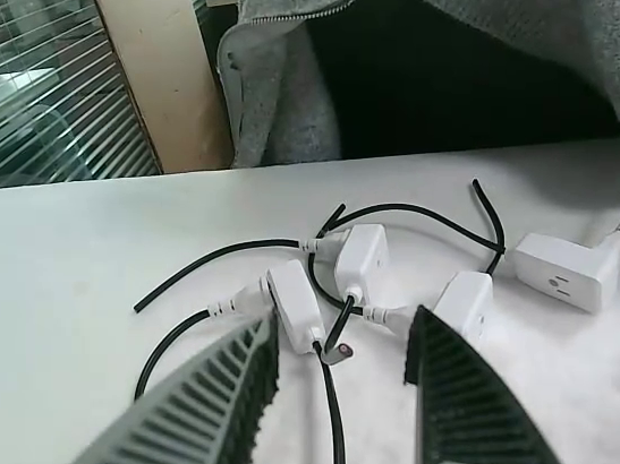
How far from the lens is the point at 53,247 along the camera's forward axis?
329 millimetres

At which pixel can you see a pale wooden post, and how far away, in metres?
(154, 58), 0.862 metres

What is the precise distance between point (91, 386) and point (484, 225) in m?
0.225

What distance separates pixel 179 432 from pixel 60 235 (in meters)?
0.286

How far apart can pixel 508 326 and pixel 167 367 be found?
16.2 centimetres

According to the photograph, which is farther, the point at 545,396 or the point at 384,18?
the point at 384,18

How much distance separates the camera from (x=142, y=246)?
0.320m

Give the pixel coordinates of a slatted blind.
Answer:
(24, 80)

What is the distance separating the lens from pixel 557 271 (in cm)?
24.2

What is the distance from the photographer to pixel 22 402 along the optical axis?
0.237 meters

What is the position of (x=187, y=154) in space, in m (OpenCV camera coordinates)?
(-0.239, -0.151, 0.994)

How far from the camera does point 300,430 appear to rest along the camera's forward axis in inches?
8.42

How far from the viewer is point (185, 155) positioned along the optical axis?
0.985m

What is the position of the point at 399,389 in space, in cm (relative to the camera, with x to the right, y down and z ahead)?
(3.8, 6.8, 22.3)

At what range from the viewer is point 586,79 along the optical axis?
1.140 feet

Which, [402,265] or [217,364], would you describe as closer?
[217,364]

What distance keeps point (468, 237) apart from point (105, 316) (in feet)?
0.657

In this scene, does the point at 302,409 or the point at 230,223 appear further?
the point at 230,223

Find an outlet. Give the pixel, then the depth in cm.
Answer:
(566, 271), 23.9 cm

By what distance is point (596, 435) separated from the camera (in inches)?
7.97
